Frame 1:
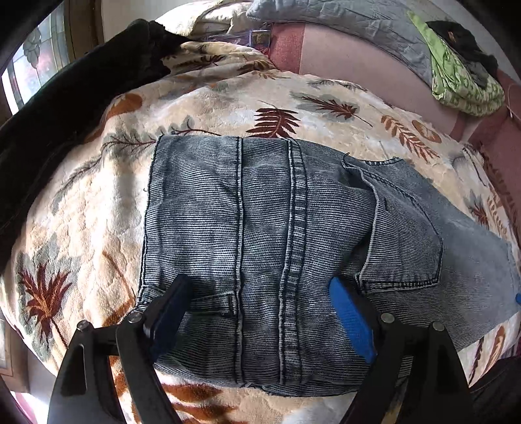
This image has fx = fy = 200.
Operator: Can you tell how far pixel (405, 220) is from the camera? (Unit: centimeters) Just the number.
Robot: 12.5
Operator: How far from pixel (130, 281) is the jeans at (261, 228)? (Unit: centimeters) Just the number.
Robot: 10.1
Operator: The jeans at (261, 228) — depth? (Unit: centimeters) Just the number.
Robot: 12.2
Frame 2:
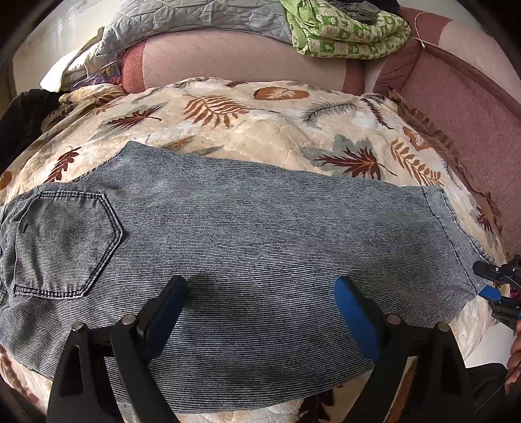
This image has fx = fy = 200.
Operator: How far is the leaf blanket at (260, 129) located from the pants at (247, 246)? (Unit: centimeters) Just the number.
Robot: 16.6
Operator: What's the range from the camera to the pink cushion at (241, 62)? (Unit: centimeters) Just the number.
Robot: 42.6
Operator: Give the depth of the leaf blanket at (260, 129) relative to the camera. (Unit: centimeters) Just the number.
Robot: 23.4
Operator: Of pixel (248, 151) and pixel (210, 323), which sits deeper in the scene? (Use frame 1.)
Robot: pixel (248, 151)
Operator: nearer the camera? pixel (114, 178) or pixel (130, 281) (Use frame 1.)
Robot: pixel (130, 281)
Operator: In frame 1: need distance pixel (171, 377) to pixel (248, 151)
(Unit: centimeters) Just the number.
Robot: 16.3
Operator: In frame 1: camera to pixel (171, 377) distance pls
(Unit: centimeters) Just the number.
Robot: 8.8
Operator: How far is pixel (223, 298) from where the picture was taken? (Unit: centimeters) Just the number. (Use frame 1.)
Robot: 10.6
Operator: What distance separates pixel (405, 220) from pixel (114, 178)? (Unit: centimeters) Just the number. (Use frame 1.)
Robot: 25.6
